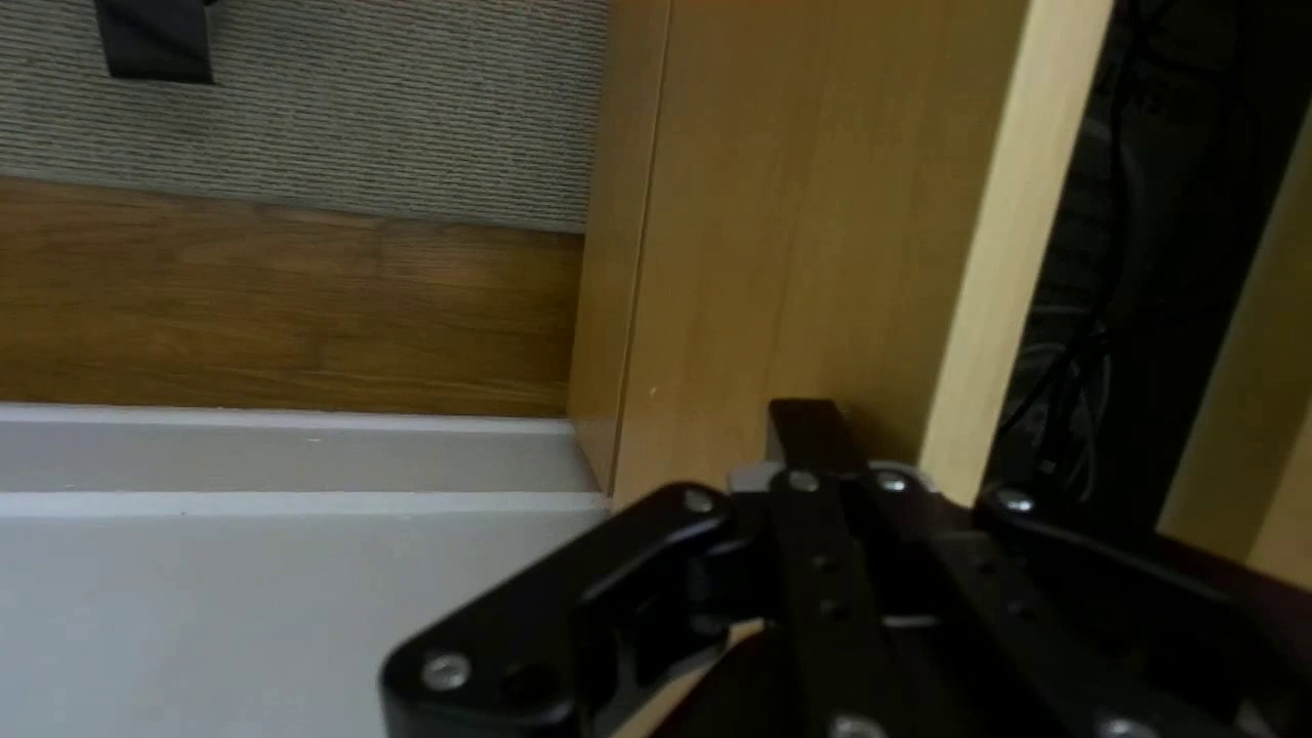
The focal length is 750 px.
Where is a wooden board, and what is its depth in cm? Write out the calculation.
Pixel: (185, 300)
Endpoints: (284, 407), (290, 209)
Span in pixels = sqrt((290 - 284)**2 + (407 - 209)**2) = 198 px
Physical span ~ 20.3 cm
Depth = focal length * physical span / span in pixels = 750 * 20.3 / 198 = 76.9 cm
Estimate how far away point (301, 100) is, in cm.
69.5
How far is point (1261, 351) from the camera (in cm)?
15.3
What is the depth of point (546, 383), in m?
0.85
